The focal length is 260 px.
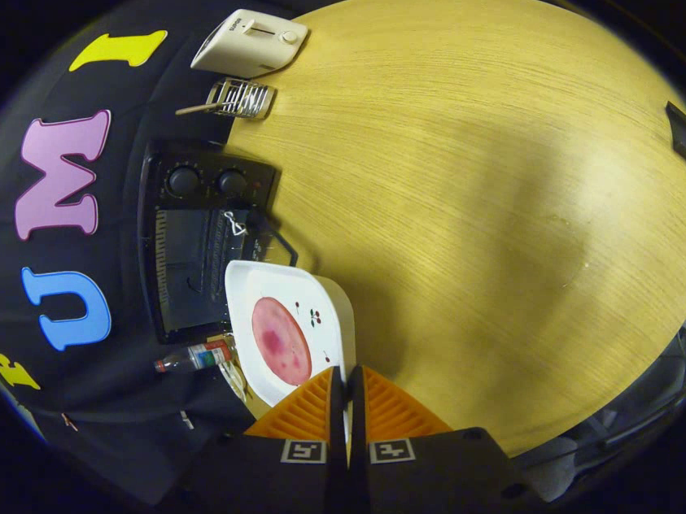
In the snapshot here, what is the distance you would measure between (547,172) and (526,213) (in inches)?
1.45

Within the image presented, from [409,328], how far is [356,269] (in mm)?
82

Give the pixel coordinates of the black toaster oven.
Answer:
[203,234]

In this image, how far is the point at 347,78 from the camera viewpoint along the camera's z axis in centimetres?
22.6

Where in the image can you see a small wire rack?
(239, 98)

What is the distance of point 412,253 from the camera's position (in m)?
0.208

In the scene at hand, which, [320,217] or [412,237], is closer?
[412,237]

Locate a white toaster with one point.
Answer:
[251, 41]

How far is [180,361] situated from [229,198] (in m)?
0.431

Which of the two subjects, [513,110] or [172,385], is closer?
[513,110]

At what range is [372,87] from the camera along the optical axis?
208mm

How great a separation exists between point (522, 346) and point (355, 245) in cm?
18.0

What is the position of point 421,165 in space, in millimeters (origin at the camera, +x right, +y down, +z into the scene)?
(62, -83, 190)

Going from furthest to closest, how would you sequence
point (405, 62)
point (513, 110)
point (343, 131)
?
1. point (343, 131)
2. point (405, 62)
3. point (513, 110)

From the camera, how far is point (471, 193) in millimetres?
165

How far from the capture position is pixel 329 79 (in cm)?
24.6

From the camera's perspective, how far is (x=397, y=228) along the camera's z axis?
215mm

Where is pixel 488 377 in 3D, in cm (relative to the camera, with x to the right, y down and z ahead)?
(11.6, 11.2, 16.4)

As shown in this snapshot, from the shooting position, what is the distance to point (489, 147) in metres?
0.148

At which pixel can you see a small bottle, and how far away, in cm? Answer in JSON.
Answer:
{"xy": [194, 357], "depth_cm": 46.2}

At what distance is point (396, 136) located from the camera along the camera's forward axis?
0.201 metres

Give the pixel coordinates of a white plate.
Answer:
(328,307)
